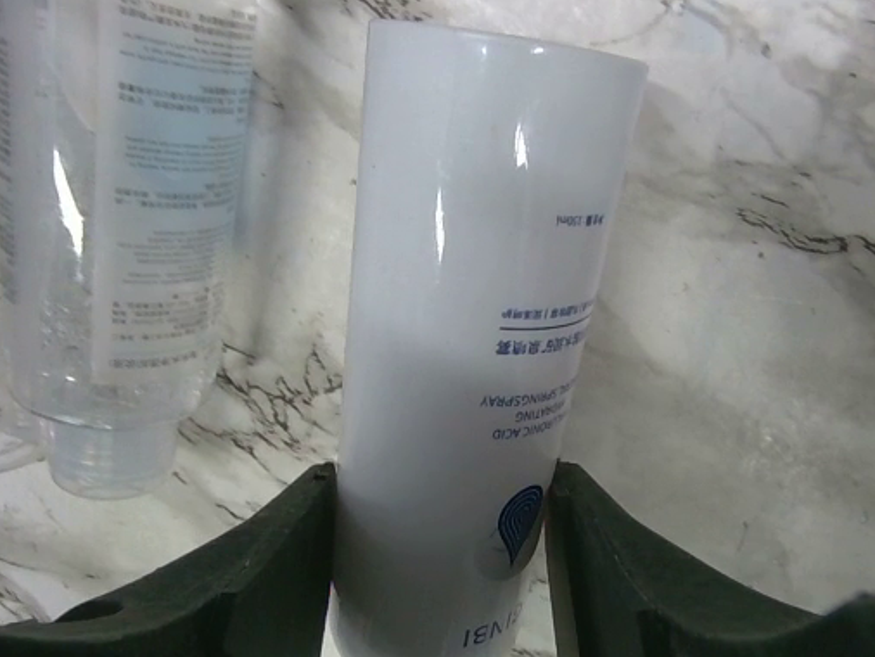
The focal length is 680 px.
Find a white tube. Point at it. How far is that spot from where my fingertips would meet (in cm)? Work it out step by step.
Where the fingertips would meet: pixel (452, 481), depth: about 14.9 cm
White tube: pixel (495, 154), depth: about 9.2 cm
Ahead = object depth - fingertip depth = 9.2 - 14.9 = -5.7 cm
Right of the fingertips: about 0.8 cm
Down from the fingertips: about -5.2 cm
Distance = sqrt(ahead^2 + right^2 + down^2) = sqrt((-5.7)^2 + 0.8^2 + (-5.2)^2) = 7.8 cm
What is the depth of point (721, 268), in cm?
13.4
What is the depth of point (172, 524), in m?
0.192
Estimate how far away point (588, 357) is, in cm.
14.7
